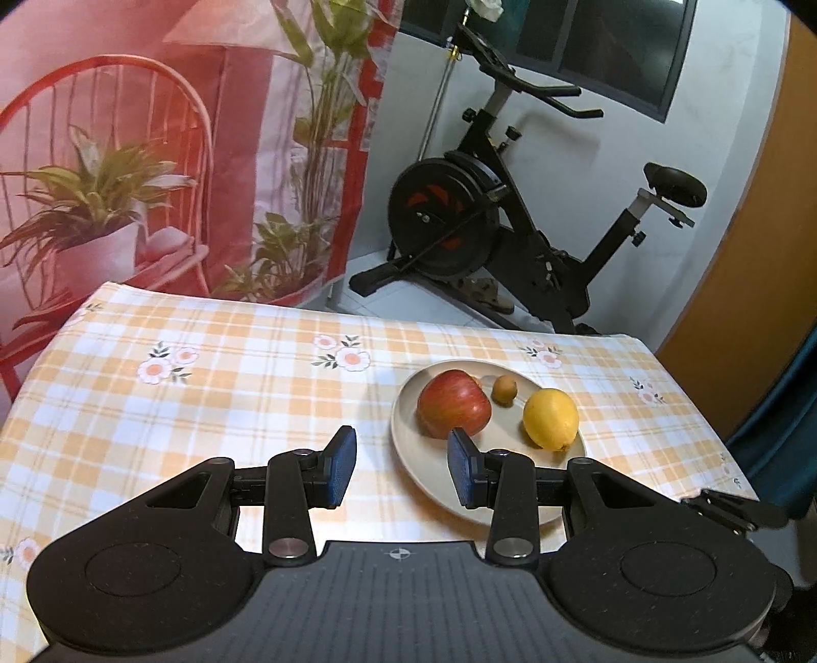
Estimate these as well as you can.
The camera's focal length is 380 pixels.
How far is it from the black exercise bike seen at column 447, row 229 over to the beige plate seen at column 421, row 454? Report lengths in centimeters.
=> ~115.1 centimetres
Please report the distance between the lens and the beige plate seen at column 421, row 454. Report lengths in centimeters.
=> ~32.9 centimetres
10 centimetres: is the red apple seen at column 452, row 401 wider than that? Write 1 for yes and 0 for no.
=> 0
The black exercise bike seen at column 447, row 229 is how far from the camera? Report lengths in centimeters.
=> ~134.4 centimetres
